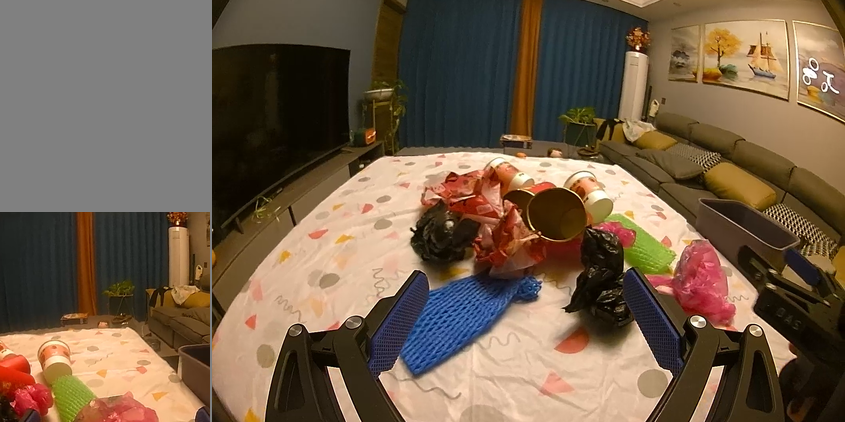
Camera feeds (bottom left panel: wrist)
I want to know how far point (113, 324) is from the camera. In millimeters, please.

1112mm.

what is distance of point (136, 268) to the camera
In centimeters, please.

349.5cm.

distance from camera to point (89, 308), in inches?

137.6in.

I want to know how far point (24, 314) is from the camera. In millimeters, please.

3364mm.

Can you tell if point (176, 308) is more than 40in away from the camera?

Yep.

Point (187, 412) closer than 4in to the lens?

Nope.

